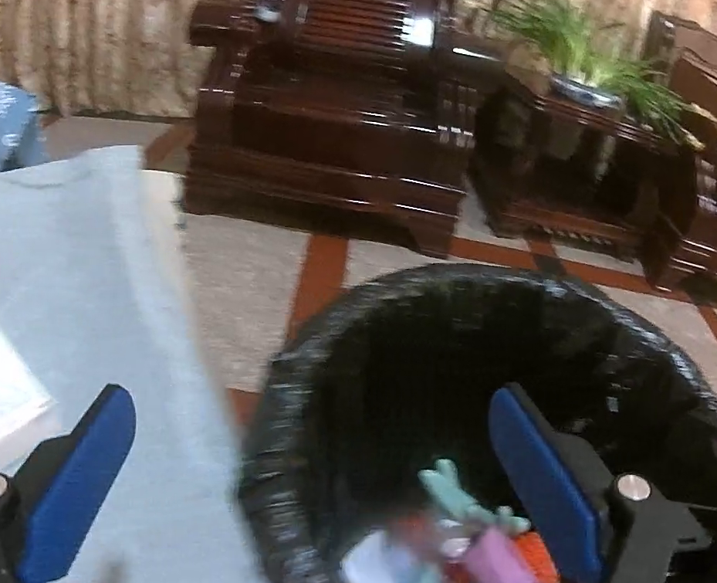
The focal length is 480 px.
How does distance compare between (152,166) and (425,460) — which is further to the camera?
(152,166)

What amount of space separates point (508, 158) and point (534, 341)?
1.299 meters

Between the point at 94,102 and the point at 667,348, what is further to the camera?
the point at 94,102

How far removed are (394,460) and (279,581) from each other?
243 mm

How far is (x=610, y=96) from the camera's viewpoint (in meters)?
1.341

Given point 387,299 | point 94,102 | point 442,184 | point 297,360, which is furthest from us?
point 94,102

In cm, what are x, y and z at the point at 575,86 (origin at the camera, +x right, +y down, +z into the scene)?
(72.8, -65.6, 134.1)

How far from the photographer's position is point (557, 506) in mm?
80

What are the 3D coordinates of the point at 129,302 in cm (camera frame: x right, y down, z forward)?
(-14.4, 0.8, 27.6)

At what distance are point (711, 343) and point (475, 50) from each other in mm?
1240

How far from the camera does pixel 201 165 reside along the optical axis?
1.267 m

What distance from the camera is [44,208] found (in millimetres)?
355

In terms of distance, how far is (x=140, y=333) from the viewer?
260 millimetres

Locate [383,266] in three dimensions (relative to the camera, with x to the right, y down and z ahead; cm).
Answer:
(7.0, -7.0, 130.4)

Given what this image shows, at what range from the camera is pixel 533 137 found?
53.91 inches

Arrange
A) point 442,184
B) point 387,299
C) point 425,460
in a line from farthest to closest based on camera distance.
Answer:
point 442,184 → point 425,460 → point 387,299

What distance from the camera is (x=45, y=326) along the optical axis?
0.266m

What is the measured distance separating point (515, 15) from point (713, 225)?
102.9 centimetres

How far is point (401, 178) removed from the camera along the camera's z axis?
126.3 cm

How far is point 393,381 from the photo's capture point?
1.151ft

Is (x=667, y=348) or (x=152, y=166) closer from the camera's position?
(x=667, y=348)

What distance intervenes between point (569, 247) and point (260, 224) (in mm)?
1082

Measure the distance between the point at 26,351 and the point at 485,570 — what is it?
0.395 m
